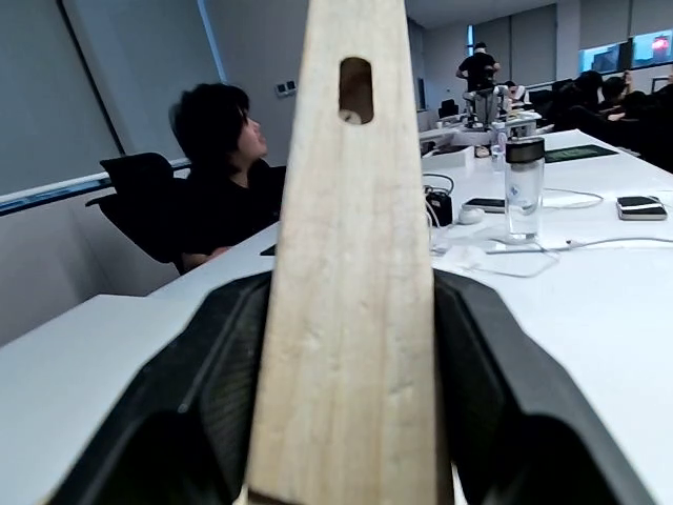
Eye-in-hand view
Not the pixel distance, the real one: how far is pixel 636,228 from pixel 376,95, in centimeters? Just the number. 71.9
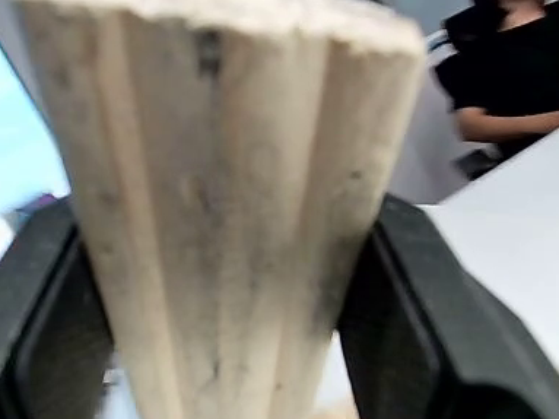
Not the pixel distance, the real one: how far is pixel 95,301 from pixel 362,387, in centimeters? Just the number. 4.4
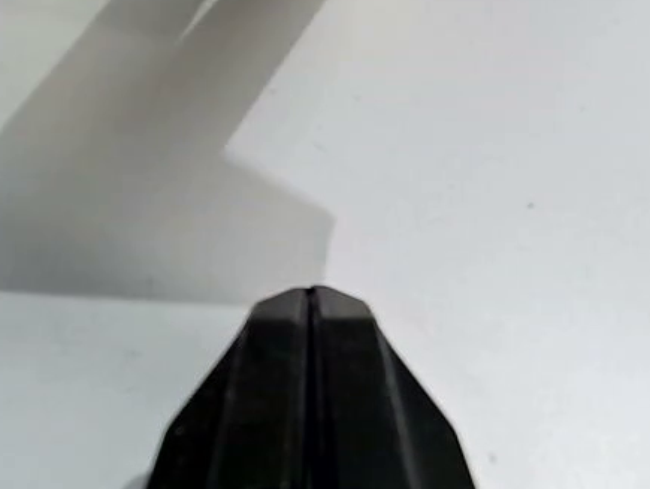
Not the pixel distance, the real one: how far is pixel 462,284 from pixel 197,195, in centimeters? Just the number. 7.3
